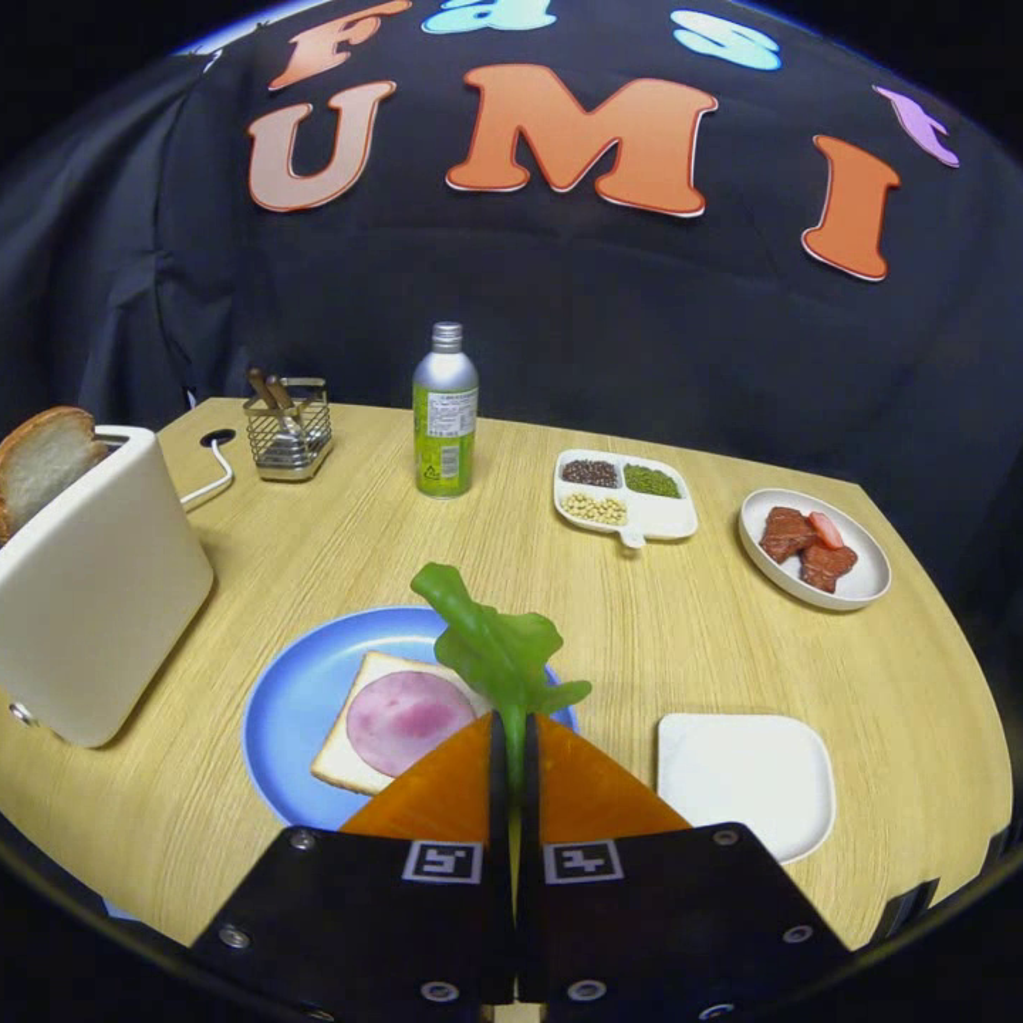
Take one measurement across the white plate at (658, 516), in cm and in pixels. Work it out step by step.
Physical size: about 16.2 cm
Opposite edges: (553, 489), (695, 512)
Apparent size = sqrt((695 - 553)^2 + (512 - 489)^2) = 144 px
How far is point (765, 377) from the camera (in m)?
0.608
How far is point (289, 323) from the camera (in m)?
0.709
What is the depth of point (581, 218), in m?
0.500
